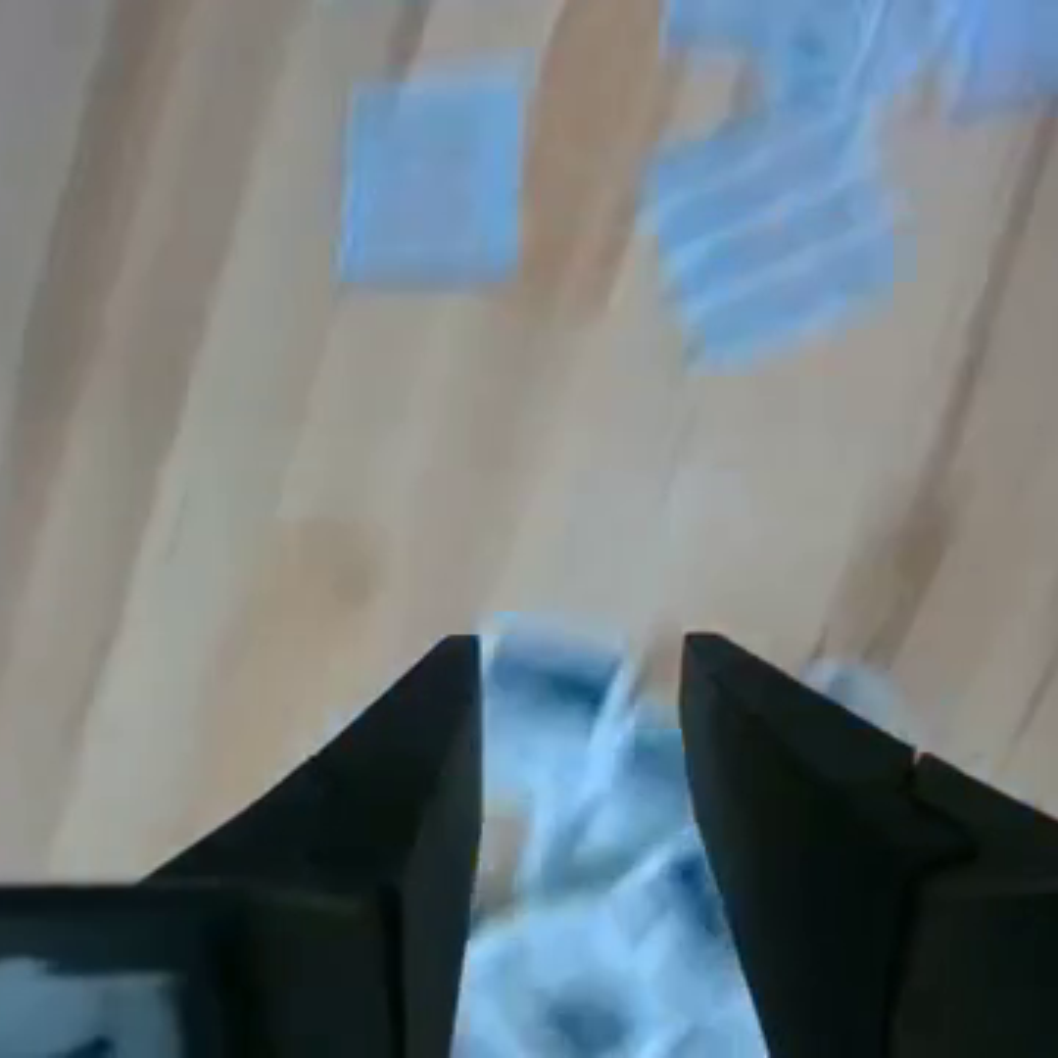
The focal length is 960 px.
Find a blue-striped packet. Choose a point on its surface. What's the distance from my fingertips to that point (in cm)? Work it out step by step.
Where the fingertips would meet: pixel (601, 685), depth: about 10.9 cm
Blue-striped packet: pixel (436, 121), depth: about 30.3 cm
Ahead = object depth - fingertip depth = 30.3 - 10.9 = 19.4 cm
Right of the fingertips: about -3.3 cm
Down from the fingertips: about -14.5 cm
Distance = sqrt(ahead^2 + right^2 + down^2) = sqrt(19.4^2 + (-3.3)^2 + (-14.5)^2) = 24.4 cm
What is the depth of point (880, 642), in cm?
26.0
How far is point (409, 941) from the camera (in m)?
0.06
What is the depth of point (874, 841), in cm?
6.3
